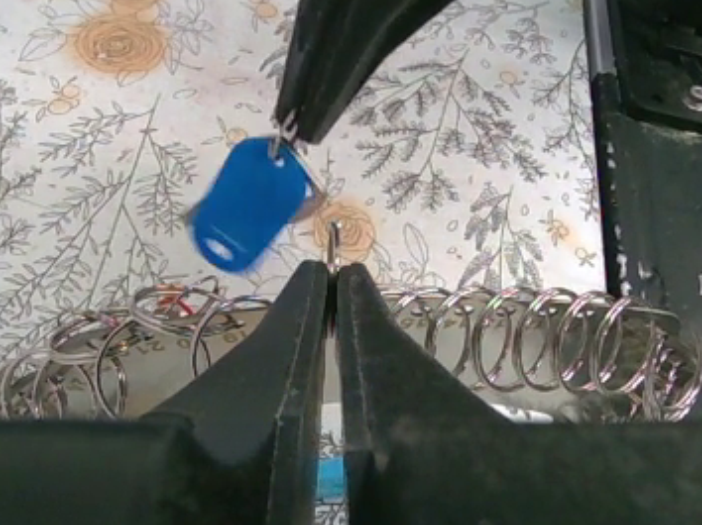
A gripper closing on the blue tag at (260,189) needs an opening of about 2.0 centimetres.
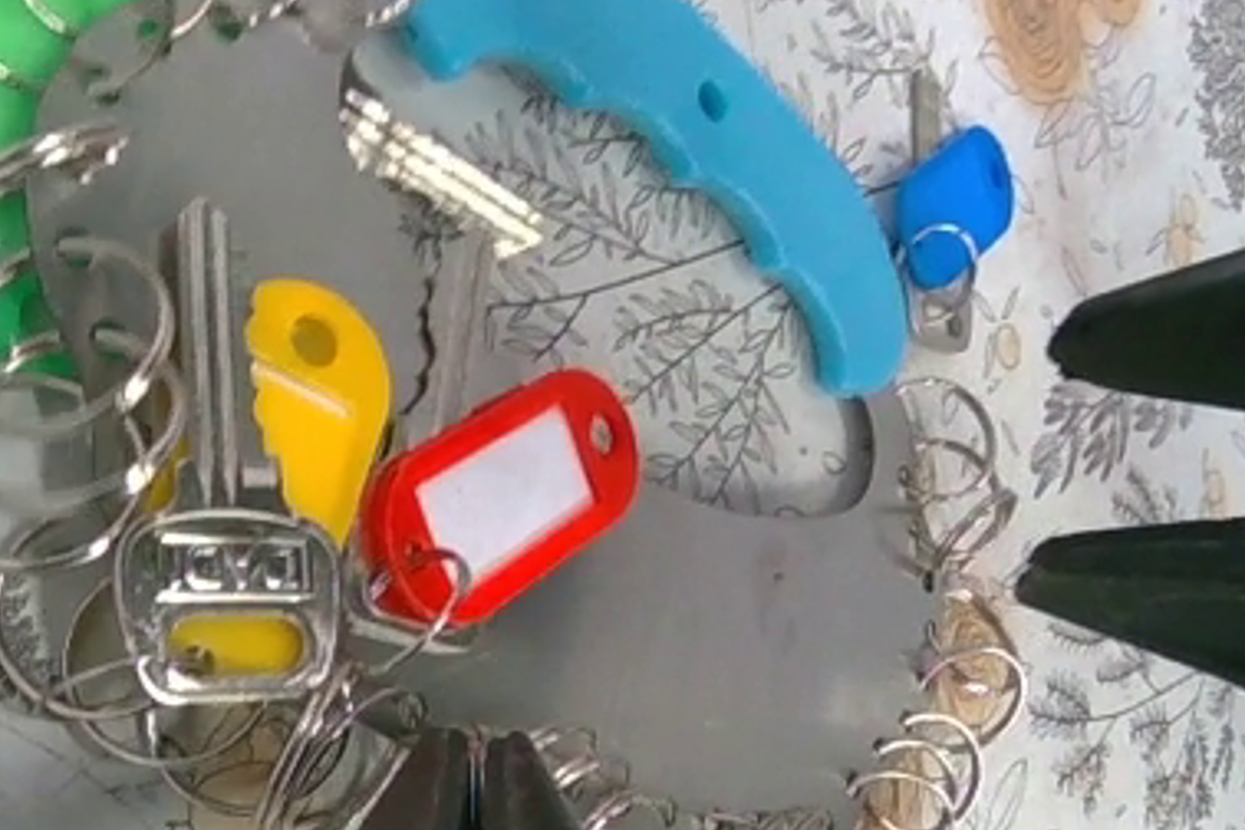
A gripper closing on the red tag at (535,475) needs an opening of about 2.2 centimetres.
